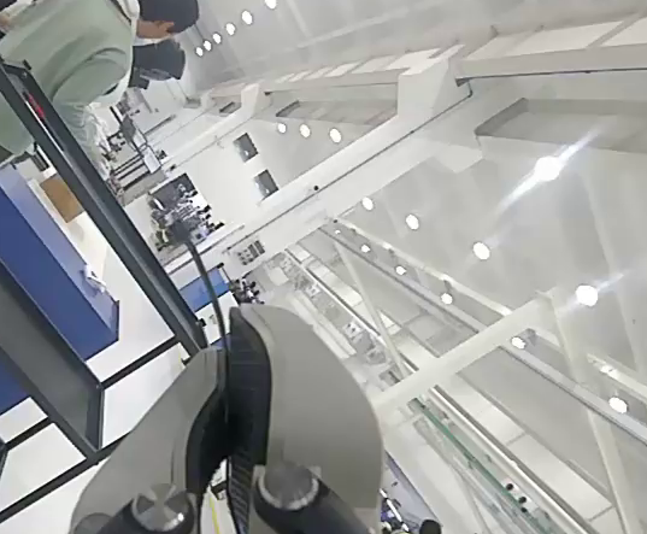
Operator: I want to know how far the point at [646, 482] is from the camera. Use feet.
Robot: 18.1 feet
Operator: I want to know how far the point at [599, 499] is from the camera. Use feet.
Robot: 19.2 feet
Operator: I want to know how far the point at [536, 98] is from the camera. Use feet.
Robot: 15.7 feet
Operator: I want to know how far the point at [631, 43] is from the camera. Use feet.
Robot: 11.3 feet
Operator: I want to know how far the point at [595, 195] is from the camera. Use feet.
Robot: 14.8 feet
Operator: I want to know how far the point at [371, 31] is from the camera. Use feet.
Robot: 19.9 feet
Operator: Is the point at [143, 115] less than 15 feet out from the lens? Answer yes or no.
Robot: No
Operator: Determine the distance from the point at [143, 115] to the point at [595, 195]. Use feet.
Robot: 15.4 feet
